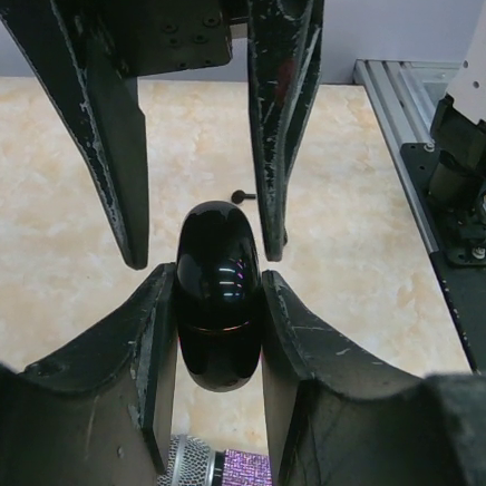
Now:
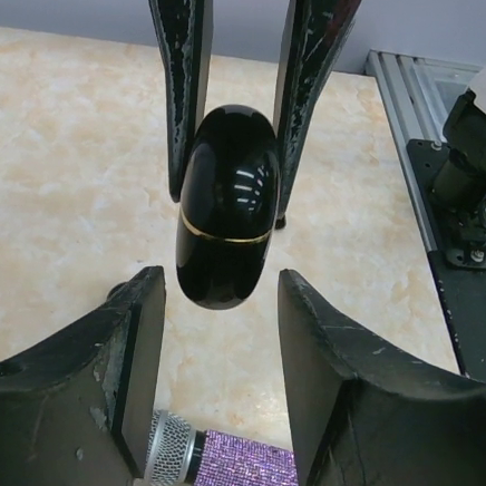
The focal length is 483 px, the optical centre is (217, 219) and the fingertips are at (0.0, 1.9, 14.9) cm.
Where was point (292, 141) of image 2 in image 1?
[270, 192]
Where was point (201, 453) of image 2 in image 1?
[221, 473]
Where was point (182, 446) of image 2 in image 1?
[202, 468]
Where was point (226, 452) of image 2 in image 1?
[246, 469]
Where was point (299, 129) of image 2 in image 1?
[273, 181]
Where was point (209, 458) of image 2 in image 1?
[229, 478]
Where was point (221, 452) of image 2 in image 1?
[240, 470]
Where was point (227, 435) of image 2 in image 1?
[246, 453]
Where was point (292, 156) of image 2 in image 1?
[273, 205]
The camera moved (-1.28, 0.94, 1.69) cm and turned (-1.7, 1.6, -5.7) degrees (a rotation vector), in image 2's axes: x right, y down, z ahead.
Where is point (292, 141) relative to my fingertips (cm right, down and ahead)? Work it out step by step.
Match in image 1: (270, 192)
Lens distortion: small
Without the rotation = (270, 192) rotated by (1.7, -1.6, 5.7) degrees = (260, 182)
Disparity in y = 182 − 141 = 41 px
Pixels from centre = 182 − 219 = -37 px
Depth = (focal length × move down − pixels from centre × move ahead) ÷ disparity = (483 × 0.94 − (-37) × 1.69) ÷ 41 = (454.02 − (-62.53)) ÷ 41 = 516.55 ÷ 41 = 12.6 cm
Right of the camera = (x − centre x) × depth ÷ focal length = (292 − 217) × 12.6 ÷ 483 = 2.0 cm
Down from the camera = (y − centre y) × depth ÷ focal length = (141 − 219) × 12.6 ÷ 483 = -2.0 cm
From the fingertips = (right, down, depth) − fingertips = (2.0, -2.0, 12.6) − (0.0, 1.9, 14.9) = (2.0, -3.9, -2.3) cm
Between the fingers? no
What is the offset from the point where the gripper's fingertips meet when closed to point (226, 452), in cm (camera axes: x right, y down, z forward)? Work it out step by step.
Match in image 1: (246, 469)
Lens distortion: small
Without the rotation = (246, 469) rotated by (1.7, -1.6, 5.7) degrees = (208, 452)
Disparity in x = 208 − 226 = -18 px
Pixels from centre = 208 − 217 = -9 px
Depth = (focal length × move right − pixels from centre × move ahead) ÷ disparity = (483 × (-1.28) − (-9) × 1.69) ÷ (-18) = (-618.24 − (-15.21)) ÷ (-18) = -603.03 ÷ (-18) = 33.5 cm
Right of the camera = (x − centre x) × depth ÷ focal length = (226 − 217) × 33.5 ÷ 483 = 0.6 cm
Down from the camera = (y − centre y) × depth ÷ focal length = (452 − 219) × 33.5 ÷ 483 = 16.2 cm
From the fingertips = (right, down, depth) − fingertips = (0.6, 16.2, 33.5) − (0.0, 1.9, 14.9) = (0.6, 14.3, 18.6) cm
Between the fingers? no
